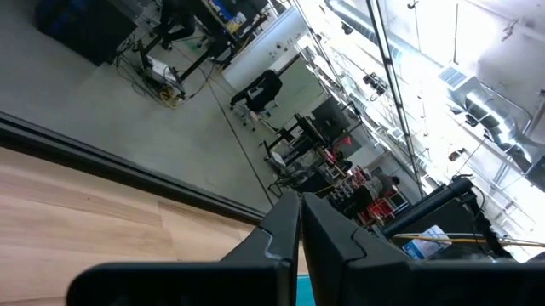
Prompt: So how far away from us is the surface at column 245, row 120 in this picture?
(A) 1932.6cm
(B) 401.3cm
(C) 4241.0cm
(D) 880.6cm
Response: (B) 401.3cm

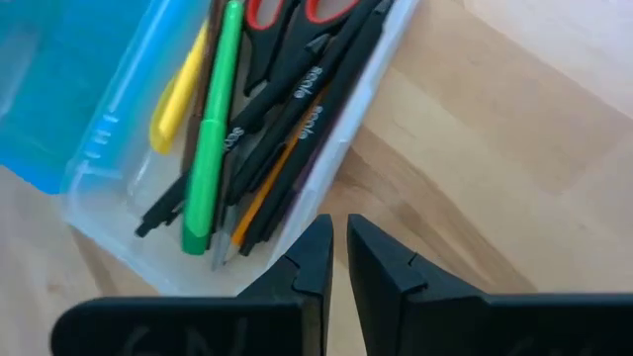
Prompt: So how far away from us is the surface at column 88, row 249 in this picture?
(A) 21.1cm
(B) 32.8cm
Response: (A) 21.1cm

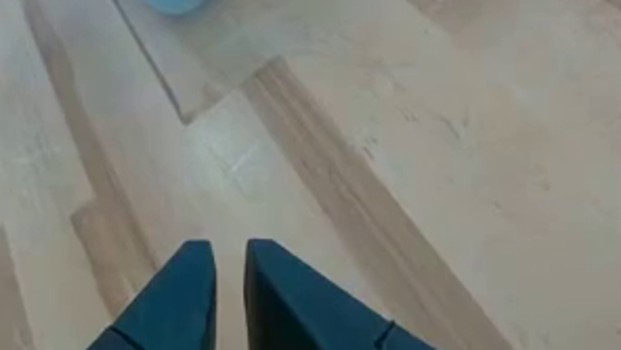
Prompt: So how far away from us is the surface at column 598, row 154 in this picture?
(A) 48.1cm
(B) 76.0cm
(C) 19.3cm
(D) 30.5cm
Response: (C) 19.3cm

